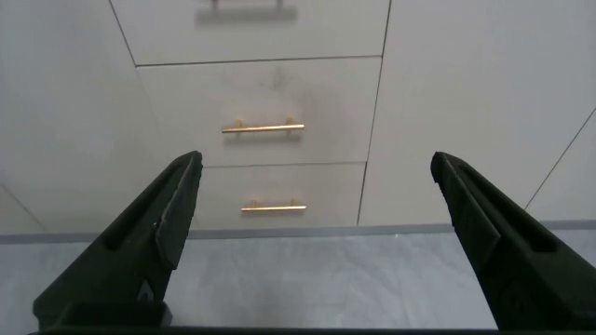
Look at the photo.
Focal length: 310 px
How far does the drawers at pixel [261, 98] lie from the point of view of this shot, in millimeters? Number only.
527

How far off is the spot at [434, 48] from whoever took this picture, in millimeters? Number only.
466

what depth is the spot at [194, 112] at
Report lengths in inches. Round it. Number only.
22

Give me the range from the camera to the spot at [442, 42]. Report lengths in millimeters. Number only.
459

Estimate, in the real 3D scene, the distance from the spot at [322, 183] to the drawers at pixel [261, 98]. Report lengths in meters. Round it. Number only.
0.23

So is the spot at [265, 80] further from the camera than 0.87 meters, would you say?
No.

